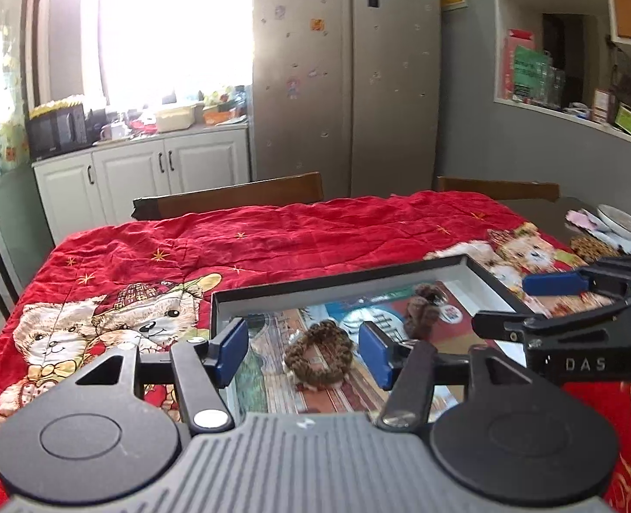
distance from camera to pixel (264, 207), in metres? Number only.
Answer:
0.585
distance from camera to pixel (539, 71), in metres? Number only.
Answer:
0.881
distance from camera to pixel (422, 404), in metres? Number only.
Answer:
0.066
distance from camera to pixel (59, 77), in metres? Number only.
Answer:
1.391
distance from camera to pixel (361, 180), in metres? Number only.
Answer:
1.493
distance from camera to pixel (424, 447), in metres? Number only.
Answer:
0.051
